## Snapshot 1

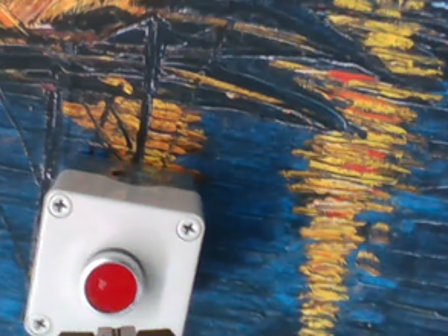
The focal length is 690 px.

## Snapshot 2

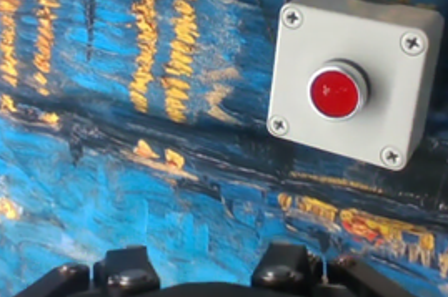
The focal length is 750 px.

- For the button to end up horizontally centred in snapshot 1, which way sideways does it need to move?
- Right.
